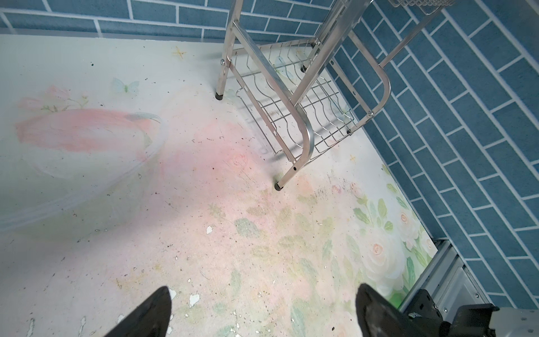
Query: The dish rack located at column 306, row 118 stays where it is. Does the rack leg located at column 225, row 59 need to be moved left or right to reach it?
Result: Right
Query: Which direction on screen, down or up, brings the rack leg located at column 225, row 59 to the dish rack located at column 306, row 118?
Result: Down
